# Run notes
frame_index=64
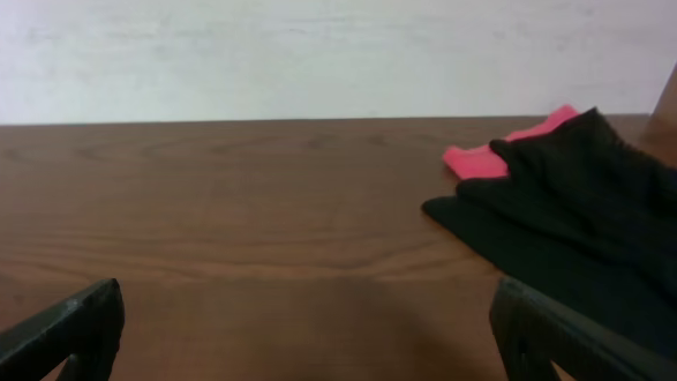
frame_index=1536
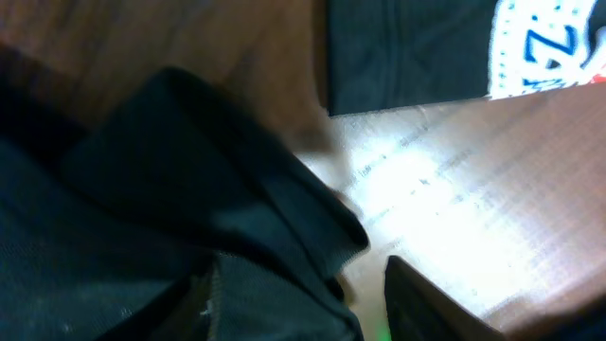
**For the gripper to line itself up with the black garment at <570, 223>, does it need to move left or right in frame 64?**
Right.

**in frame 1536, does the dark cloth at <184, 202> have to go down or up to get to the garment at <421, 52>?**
Up.

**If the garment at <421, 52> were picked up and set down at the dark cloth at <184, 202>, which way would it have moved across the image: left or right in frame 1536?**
Left.

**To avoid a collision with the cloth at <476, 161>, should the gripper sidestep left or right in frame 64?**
Left.

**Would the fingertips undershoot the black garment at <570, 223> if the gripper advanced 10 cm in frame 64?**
Yes.

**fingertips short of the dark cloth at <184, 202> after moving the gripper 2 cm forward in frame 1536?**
No.

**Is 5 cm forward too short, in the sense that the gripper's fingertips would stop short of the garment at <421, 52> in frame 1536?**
No.

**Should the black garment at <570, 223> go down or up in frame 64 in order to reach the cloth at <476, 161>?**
Up.

